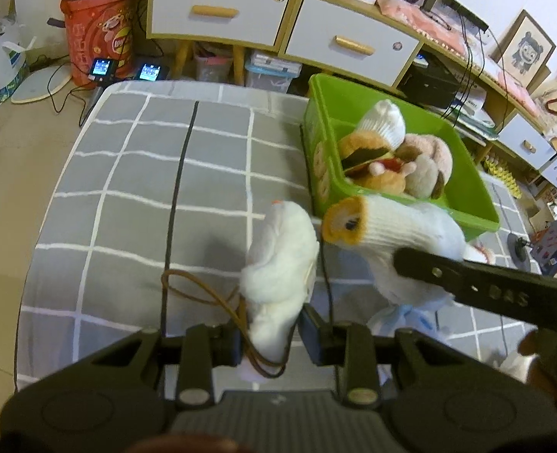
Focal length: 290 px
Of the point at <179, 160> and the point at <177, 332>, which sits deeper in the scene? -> point at <179, 160>
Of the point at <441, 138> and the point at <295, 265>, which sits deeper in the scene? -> point at <441, 138>
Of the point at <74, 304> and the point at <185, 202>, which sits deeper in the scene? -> point at <185, 202>
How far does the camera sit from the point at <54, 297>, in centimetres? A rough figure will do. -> 17
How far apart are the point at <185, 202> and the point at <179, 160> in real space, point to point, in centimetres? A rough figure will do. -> 5
